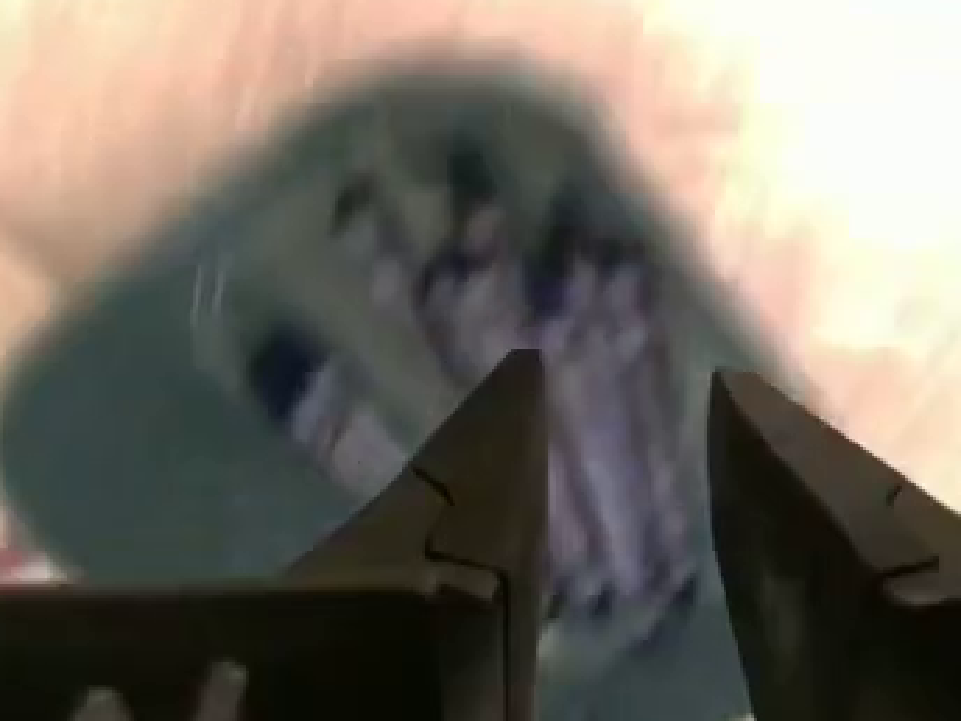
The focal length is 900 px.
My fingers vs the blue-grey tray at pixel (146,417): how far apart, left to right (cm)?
Best guess: 8.8 cm left.
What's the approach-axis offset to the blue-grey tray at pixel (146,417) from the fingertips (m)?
Something like 0.056 m.
